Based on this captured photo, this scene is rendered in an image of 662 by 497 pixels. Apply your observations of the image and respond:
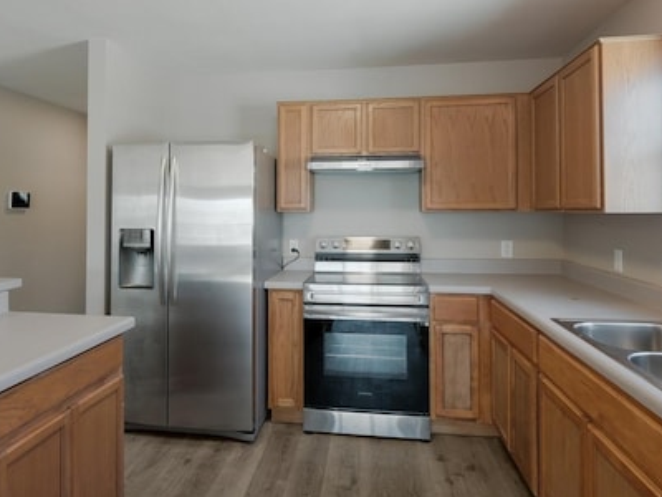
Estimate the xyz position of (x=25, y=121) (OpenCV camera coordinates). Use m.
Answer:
(-2.90, -1.20, 3.93)

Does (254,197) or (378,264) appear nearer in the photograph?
(254,197)

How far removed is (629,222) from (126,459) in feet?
9.78

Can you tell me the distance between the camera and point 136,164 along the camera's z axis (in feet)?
8.63

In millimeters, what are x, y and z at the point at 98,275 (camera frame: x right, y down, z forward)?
(-1473, 165, 2737)

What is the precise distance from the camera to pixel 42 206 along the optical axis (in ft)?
13.7

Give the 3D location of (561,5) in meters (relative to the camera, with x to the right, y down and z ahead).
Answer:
(1.22, -1.30, 2.34)

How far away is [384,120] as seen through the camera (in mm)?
3009

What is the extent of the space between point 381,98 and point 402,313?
148cm

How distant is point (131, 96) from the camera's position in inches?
118

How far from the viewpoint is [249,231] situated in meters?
2.62

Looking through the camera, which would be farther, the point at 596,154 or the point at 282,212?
the point at 282,212

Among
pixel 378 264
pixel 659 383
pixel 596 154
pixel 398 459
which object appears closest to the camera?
pixel 659 383

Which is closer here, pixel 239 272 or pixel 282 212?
pixel 239 272

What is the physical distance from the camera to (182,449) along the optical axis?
2660 mm

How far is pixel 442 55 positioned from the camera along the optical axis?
3.07 m

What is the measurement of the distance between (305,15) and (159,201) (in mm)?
1381

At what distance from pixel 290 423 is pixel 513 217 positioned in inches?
83.3

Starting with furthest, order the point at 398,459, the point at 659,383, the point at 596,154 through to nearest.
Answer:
the point at 398,459
the point at 596,154
the point at 659,383

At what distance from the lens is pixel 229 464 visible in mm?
2512

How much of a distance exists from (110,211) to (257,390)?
1.46 m

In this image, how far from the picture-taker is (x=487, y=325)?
9.05ft

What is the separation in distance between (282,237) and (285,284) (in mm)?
653
